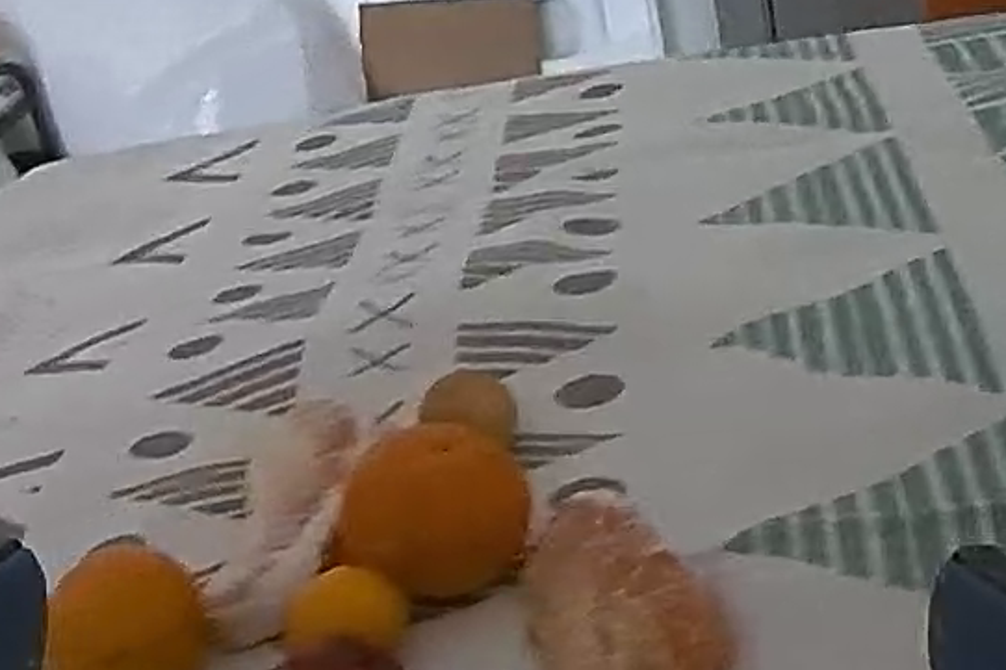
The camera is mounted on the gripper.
> Would the small yellow fruit located at [348, 605] mostly fit inside a crop of the image's left half?
yes
> To tow the small yellow fruit located at [348, 605] further from the centre of the photo, which side of it should the rope be tied to, left or right?
left
